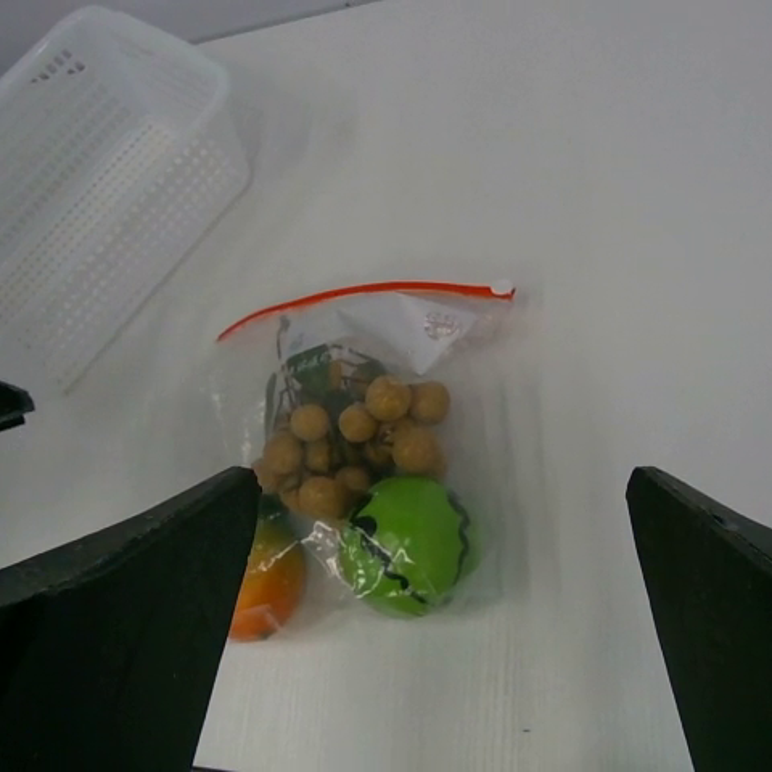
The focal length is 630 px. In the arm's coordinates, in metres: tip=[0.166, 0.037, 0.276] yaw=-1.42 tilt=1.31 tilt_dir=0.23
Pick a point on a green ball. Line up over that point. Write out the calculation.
Green ball: pixel (409, 550)
Spot straight below the gripper: (566, 599)
Error right in the image ≈ -0.074 m
Error up in the image ≈ 0.019 m
Image right, in the arm's axes = (cos(yaw), sin(yaw)) = (cos(-1.42), sin(-1.42)) = (0.150, -0.989)
Image up, in the arm's axes = (-sin(yaw), cos(yaw)) = (0.989, 0.150)
Move = error right × image right + error up × image up = -0.074 × (0.150, -0.989) + 0.019 × (0.989, 0.150) = (0.008, 0.076) m
New position = tip + move = (0.166, 0.037) + (0.008, 0.076) = (0.174, 0.113) m
Distance to move = √(0.008² + 0.076²) = 0.076 m
Lined up before the move (within 0.02 m)? 0.076 ≥ 0.02, so no
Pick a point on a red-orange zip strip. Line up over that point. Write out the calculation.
Red-orange zip strip: pixel (468, 290)
Spot straight below the gripper: (566, 599)
Error right in the image ≈ -0.055 m
Error up in the image ≈ 0.223 m
Image right, in the arm's axes = (cos(yaw), sin(yaw)) = (cos(-1.42), sin(-1.42)) = (0.150, -0.989)
Image up, in the arm's axes = (-sin(yaw), cos(yaw)) = (0.989, 0.150)
Move = error right × image right + error up × image up = -0.055 × (0.150, -0.989) + 0.223 × (0.989, 0.150) = (0.212, 0.088) m
New position = tip + move = (0.166, 0.037) + (0.212, 0.088) = (0.378, 0.125) m
Distance to move = √(0.212² + 0.088²) = 0.230 m
Lined up before the move (within 0.02 m)? 0.230 ≥ 0.02, so no
